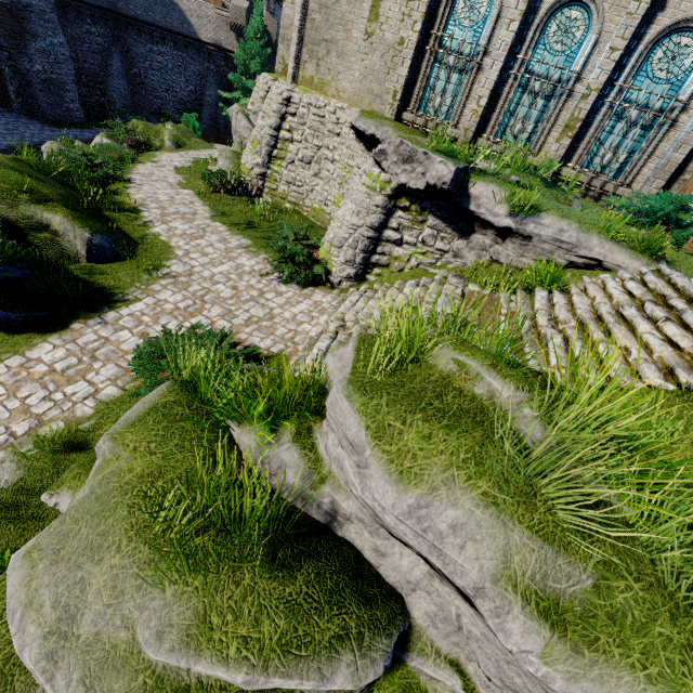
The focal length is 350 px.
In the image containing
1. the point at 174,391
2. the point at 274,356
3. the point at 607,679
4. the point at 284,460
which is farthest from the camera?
the point at 274,356

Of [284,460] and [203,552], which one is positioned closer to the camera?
[203,552]

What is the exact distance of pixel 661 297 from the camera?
695 cm

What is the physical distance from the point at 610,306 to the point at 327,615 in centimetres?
749

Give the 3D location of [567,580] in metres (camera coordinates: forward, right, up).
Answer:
(2.30, 1.47, -1.56)

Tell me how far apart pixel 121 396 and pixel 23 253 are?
13.0 feet

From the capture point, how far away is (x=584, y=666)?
6.82ft

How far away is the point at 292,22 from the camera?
53.3 ft

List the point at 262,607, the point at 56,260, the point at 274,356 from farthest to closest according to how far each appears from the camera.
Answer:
1. the point at 56,260
2. the point at 274,356
3. the point at 262,607

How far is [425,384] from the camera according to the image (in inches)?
136

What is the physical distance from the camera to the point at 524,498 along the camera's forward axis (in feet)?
8.21

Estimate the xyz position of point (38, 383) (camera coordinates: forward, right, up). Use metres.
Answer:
(6.11, -5.44, -0.66)

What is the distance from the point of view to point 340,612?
8.91ft

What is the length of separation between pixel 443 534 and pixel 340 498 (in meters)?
1.21

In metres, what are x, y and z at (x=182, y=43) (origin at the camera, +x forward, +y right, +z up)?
(31.19, -14.77, 27.24)

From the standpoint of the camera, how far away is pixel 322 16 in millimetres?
13031

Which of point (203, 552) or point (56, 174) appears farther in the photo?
point (56, 174)

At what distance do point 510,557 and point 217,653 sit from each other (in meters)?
2.15

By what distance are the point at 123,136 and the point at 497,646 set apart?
87.0 feet

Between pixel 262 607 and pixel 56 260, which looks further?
pixel 56 260

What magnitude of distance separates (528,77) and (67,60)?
35.0m

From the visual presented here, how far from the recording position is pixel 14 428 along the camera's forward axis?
5.46 meters

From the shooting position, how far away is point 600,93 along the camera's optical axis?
10602 mm
